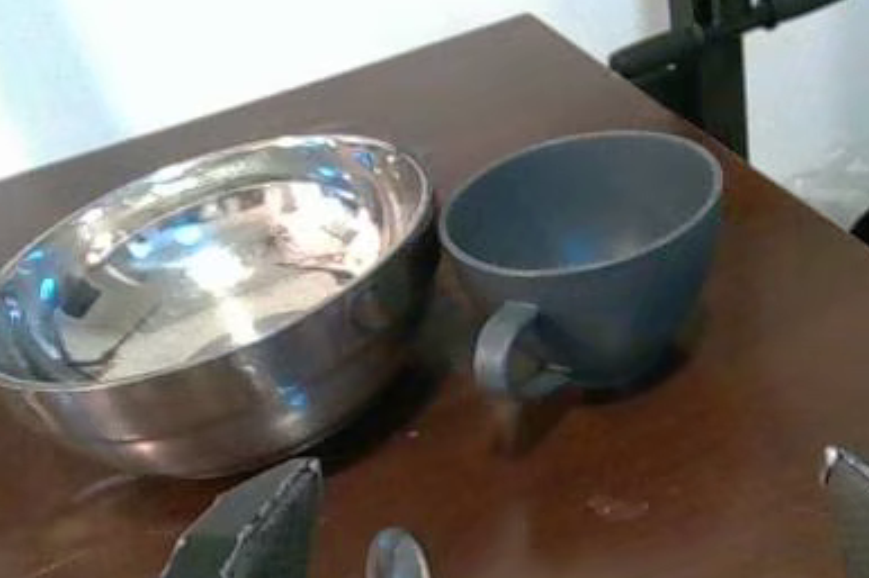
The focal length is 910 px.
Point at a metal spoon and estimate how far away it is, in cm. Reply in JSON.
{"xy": [399, 576], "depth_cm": 26.6}
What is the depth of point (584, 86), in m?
0.55
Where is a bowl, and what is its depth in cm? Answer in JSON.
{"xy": [203, 322], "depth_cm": 36.6}
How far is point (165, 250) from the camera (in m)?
0.38
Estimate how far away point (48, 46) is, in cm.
82.7
